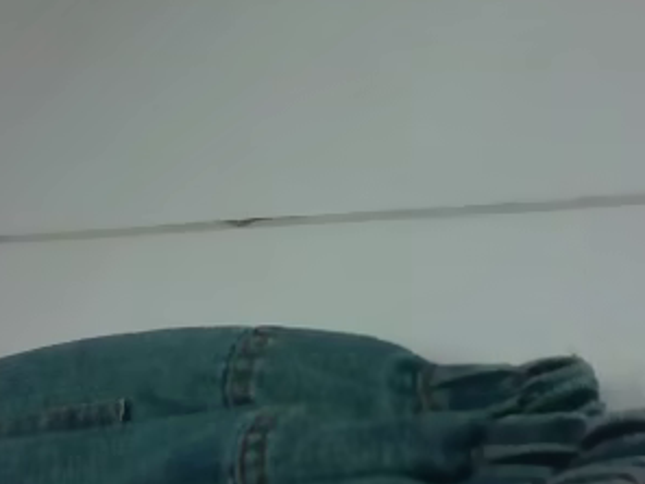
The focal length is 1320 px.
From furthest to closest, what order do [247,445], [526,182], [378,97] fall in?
[378,97] > [526,182] > [247,445]

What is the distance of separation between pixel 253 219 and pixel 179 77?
124 mm

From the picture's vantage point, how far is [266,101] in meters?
0.515

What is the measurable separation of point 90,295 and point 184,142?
88 millimetres

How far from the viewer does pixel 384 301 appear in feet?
1.293

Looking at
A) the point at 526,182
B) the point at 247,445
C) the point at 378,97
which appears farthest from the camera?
the point at 378,97

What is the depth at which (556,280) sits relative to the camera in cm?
37.7

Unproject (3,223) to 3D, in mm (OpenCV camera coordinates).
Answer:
(-123, -7, 507)

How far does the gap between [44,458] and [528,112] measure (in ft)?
0.668

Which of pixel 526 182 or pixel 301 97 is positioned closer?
pixel 526 182

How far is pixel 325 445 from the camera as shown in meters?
0.286

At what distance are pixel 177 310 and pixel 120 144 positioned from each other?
123 millimetres

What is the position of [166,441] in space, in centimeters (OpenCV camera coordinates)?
(-3.9, 4.9, 32.4)

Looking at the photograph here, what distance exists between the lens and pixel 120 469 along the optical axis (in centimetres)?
32.7

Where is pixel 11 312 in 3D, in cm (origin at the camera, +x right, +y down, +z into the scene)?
(-10.8, 2.5, 45.6)

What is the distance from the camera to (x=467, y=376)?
32.3 cm

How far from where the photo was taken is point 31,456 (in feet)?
1.140

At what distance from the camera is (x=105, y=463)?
1.094 ft

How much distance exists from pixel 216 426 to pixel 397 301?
94mm

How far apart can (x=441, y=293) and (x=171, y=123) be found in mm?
179

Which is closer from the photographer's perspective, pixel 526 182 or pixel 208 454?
pixel 208 454

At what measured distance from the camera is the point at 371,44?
1.717 feet
